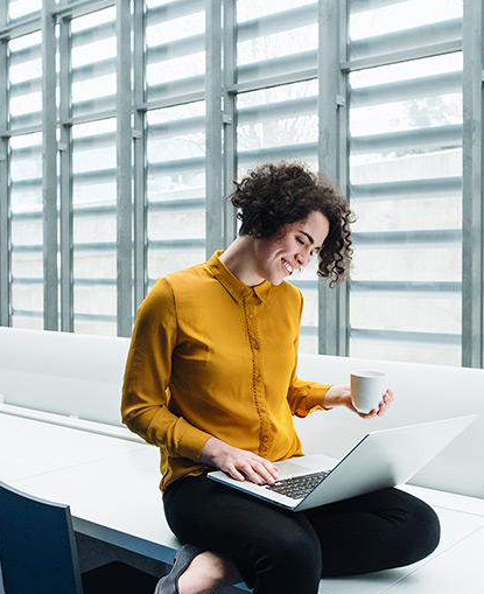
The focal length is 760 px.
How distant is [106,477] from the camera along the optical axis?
2.50 meters

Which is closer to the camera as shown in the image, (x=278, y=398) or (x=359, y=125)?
(x=278, y=398)

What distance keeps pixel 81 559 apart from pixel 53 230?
273 cm

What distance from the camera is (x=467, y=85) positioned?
10.2 ft

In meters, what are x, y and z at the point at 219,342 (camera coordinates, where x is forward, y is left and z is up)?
(1.94, 0.06, -0.12)

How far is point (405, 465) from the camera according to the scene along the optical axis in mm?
1733

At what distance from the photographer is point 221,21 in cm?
425

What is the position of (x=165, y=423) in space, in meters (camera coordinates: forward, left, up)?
(1.86, 0.19, -0.31)

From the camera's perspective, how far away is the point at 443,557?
1.80 metres

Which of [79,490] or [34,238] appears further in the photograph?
[34,238]

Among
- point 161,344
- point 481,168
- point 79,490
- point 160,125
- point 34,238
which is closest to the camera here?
point 161,344

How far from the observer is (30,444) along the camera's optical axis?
3051 millimetres

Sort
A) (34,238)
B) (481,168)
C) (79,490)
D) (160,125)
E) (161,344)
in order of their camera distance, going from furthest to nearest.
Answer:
(34,238) > (160,125) > (481,168) > (79,490) > (161,344)

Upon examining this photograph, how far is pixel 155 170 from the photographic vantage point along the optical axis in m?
4.79

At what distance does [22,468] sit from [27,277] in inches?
129

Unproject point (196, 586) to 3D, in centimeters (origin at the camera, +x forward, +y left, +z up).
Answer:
(160, 9, -60)

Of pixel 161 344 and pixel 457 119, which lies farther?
pixel 457 119

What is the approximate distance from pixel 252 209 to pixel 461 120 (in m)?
1.80

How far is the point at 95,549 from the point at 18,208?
3.32 m

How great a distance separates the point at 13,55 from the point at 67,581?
196 inches

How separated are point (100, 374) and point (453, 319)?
1664 millimetres

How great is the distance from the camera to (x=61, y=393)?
3.83 metres

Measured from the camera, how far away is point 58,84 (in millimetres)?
5367
